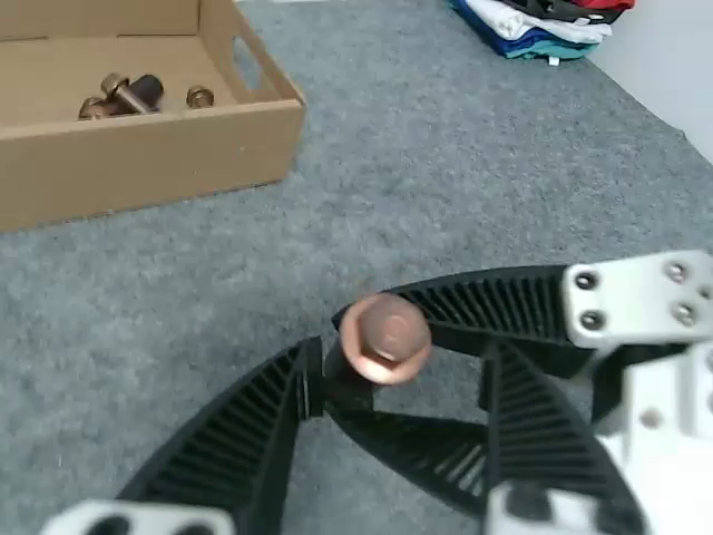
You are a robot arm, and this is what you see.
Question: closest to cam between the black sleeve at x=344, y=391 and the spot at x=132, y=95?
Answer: That's the black sleeve at x=344, y=391.

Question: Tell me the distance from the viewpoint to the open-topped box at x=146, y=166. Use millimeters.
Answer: I'd say 293 mm.

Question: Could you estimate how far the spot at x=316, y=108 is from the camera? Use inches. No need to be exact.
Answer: I'd say 17 in.

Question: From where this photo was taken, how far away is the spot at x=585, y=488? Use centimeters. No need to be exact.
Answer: Roughly 7 cm.

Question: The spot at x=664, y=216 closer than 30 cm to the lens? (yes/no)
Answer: no

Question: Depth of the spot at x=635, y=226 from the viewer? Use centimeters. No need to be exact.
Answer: I'd estimate 46 cm.

